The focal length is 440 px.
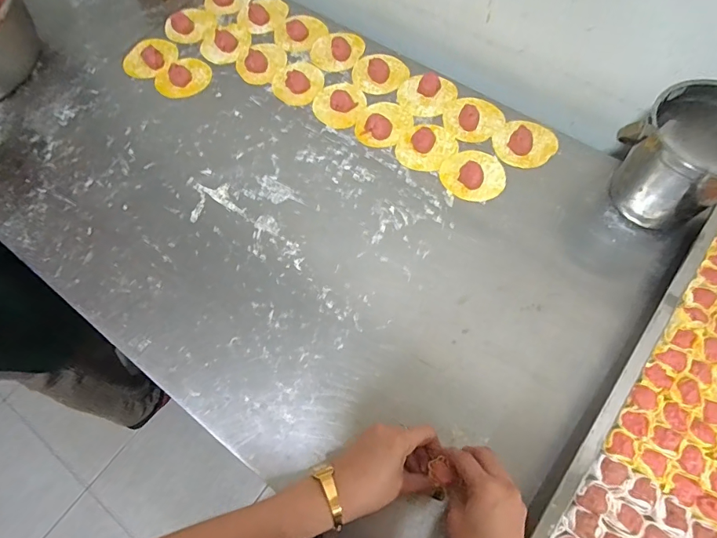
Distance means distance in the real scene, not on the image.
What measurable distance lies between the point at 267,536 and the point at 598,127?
66.5 centimetres

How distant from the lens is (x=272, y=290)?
55.6 cm

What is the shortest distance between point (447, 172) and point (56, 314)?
26.64 inches

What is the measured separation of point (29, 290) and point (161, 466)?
2.396 feet

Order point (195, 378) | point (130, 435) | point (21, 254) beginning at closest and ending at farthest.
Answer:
point (195, 378) → point (21, 254) → point (130, 435)

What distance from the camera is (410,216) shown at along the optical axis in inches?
23.22

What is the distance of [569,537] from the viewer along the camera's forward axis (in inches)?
16.17

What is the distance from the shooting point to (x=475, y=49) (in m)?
0.700

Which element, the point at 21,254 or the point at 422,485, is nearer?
the point at 422,485

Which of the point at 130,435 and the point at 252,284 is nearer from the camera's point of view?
the point at 252,284

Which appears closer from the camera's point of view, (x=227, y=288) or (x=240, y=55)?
(x=227, y=288)

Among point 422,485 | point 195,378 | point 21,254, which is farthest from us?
point 21,254

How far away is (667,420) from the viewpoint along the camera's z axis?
44.3 cm

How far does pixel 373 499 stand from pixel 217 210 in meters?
0.414

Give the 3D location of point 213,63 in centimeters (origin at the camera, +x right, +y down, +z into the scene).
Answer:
(-23.4, -33.2, 70.7)

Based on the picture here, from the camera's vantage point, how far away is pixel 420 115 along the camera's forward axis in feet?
2.164

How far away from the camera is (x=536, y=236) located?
22.44 inches

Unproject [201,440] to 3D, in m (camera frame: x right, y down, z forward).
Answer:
(-0.425, 0.464, 1.184)

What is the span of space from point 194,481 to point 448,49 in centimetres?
117.5

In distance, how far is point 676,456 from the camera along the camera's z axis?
432mm

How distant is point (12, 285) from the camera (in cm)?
61.9

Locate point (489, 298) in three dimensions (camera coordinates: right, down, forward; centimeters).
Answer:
(16.0, 3.6, 53.5)

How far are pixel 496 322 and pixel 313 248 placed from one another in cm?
24.9
